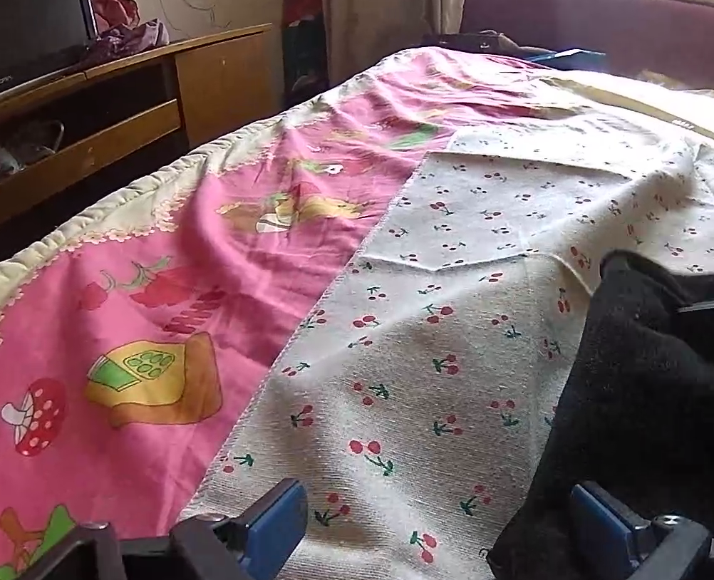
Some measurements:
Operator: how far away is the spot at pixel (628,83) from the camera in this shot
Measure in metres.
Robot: ~0.965 m
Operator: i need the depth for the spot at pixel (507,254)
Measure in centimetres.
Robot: ~29.7 cm
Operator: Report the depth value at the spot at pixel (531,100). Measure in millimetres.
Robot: ~779 mm
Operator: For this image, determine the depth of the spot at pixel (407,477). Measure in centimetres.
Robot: ~18.4 cm
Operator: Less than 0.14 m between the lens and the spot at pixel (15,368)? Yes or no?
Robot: no
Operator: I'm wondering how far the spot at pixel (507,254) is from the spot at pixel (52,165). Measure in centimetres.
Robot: ~85.0 cm
